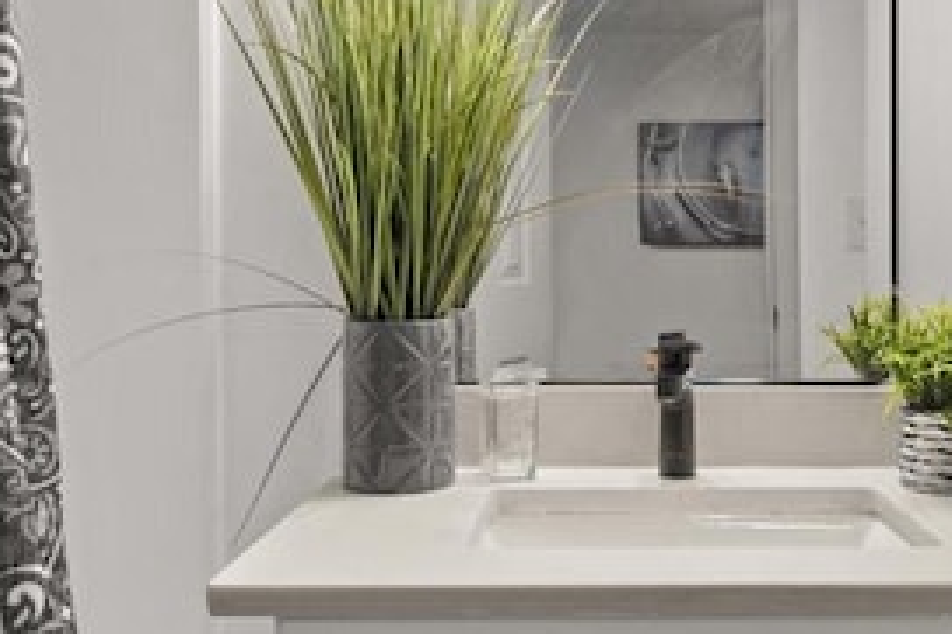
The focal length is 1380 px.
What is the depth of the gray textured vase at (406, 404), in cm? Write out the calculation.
Edges: (399, 319), (398, 494)
True size: about 19.0 cm
Apparent size = sqrt((399 - 398)^2 + (494 - 319)^2) = 175 px
Depth = focal length * true size / apparent size = 1380 * 19.0 / 175 = 149.8 cm
